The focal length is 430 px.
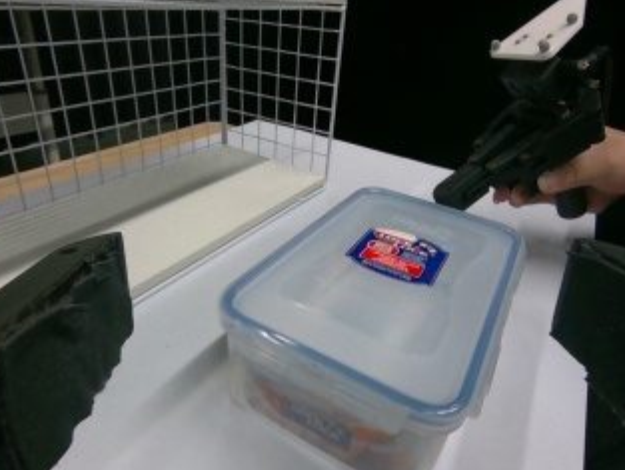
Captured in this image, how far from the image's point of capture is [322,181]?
1.625 ft

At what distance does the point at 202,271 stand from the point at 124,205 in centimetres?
11.4

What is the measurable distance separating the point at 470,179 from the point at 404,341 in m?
0.177

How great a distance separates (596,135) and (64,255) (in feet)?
1.149

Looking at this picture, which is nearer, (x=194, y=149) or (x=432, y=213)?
(x=432, y=213)

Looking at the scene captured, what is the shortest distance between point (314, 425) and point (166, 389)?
0.301ft

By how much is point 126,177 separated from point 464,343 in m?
0.380

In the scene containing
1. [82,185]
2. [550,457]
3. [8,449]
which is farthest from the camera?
[82,185]

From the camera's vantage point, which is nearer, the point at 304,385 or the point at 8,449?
the point at 8,449

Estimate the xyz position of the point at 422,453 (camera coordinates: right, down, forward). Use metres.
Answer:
(0.046, 0.091, 0.182)

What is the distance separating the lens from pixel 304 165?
1.849 feet

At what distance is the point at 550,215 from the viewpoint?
1.626ft

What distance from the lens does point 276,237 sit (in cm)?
39.8

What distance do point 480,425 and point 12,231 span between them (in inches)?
14.33

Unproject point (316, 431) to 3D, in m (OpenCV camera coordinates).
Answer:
(0.002, 0.093, 0.204)

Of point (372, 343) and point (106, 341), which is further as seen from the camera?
point (372, 343)

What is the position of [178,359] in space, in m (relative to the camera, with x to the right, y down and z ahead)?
(-0.082, 0.075, 0.261)

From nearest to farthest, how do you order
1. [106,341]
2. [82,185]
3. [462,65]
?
[106,341], [82,185], [462,65]

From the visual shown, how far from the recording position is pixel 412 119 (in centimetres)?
72.9

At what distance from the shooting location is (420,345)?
19.3 cm

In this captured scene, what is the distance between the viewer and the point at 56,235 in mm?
340

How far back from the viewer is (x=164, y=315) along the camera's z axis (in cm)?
29.4

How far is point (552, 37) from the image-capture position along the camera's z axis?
291mm
